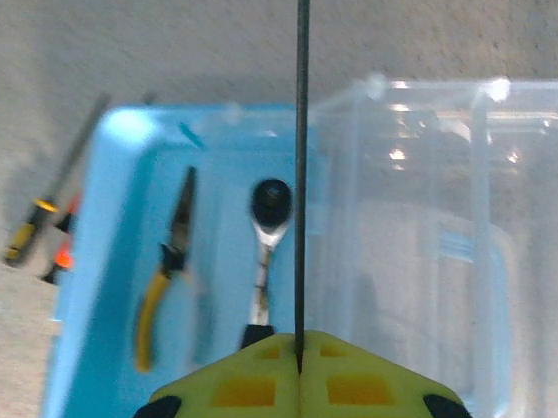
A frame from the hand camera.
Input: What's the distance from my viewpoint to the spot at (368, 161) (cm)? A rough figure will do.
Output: roughly 31 centimetres
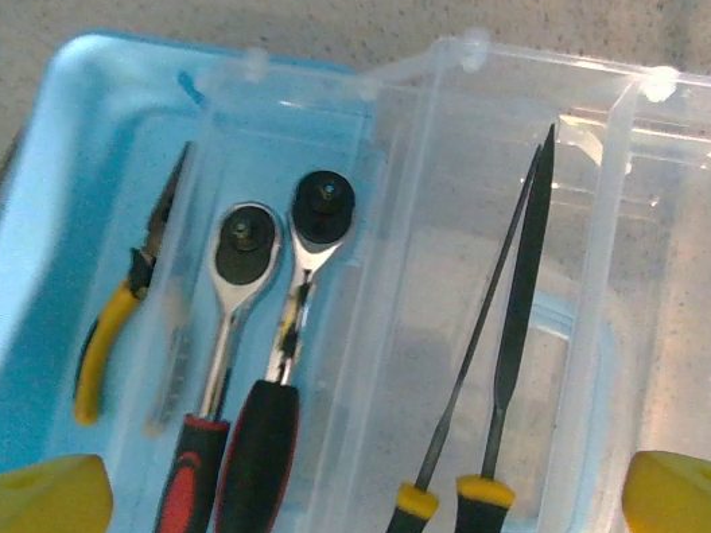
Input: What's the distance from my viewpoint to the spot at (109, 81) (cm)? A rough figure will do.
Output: roughly 27 centimetres
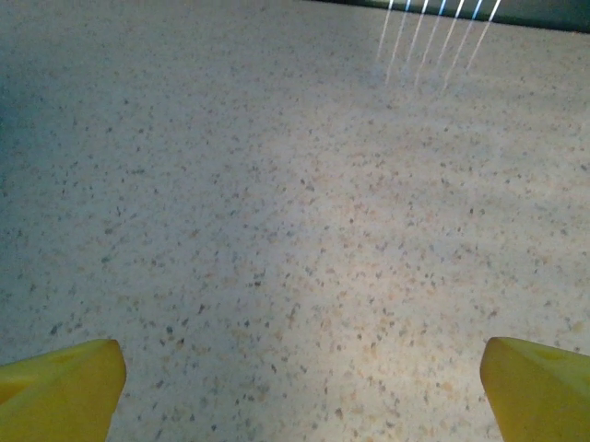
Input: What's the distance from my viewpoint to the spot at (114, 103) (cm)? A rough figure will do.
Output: roughly 25 centimetres
